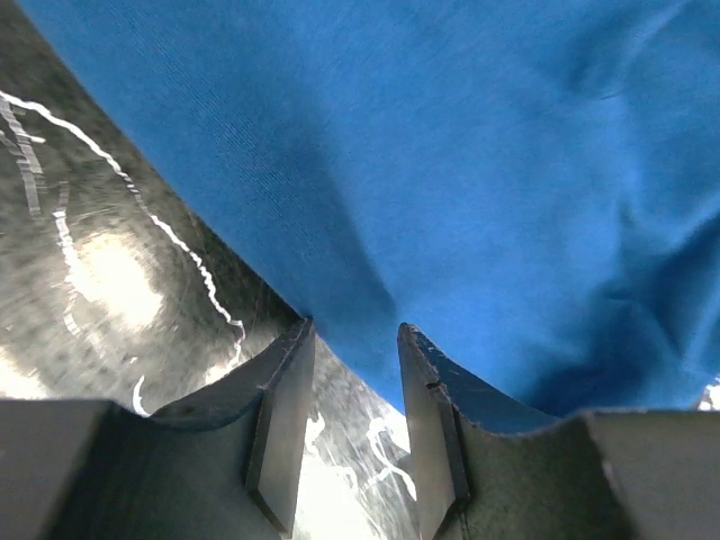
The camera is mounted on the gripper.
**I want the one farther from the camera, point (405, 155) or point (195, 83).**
Point (405, 155).

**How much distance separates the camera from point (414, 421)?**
11.4 centimetres.

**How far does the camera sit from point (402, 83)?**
11.7 centimetres.

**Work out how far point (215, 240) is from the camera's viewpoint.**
13.2 centimetres.

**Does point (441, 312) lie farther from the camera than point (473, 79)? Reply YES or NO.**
YES.

